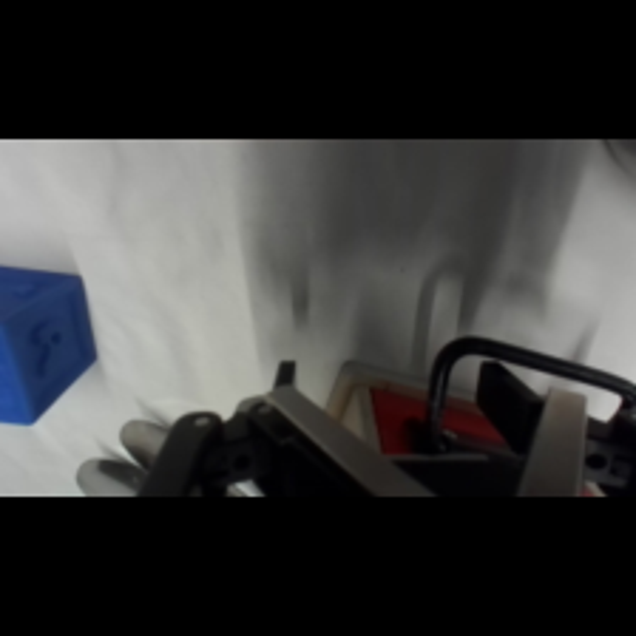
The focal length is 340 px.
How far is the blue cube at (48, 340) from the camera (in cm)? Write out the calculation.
Actual size ≈ 6.5 cm
Edge pixels: (48, 273), (48, 407)
Apparent size = 407 - 273 = 134 px
Depth = focal length · actual size / apparent size = 340 · 6.5 / 134 = 16.5 cm
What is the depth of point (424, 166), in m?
0.148
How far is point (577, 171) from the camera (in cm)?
14.8
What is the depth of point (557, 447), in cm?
8.1
